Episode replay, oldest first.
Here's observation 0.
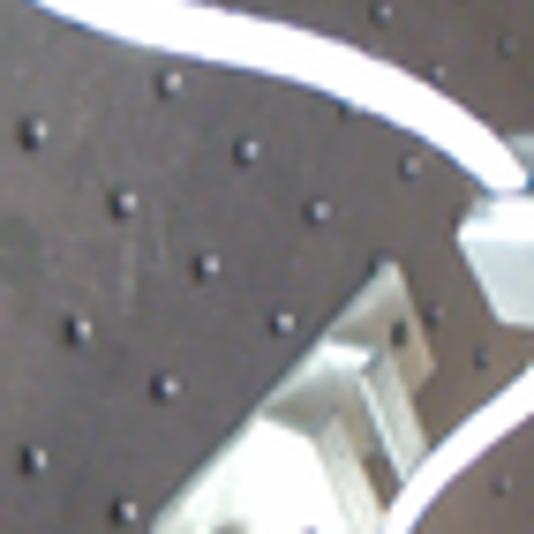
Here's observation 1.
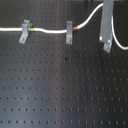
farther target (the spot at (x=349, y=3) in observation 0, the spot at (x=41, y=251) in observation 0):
The spot at (x=349, y=3) in observation 0
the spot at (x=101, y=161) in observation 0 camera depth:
17.8 cm
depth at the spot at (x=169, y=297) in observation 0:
18.8 cm
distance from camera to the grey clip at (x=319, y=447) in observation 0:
17.8 cm
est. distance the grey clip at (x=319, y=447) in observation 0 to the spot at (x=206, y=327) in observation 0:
3.6 cm
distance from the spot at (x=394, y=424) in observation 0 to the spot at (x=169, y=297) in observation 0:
5.9 cm
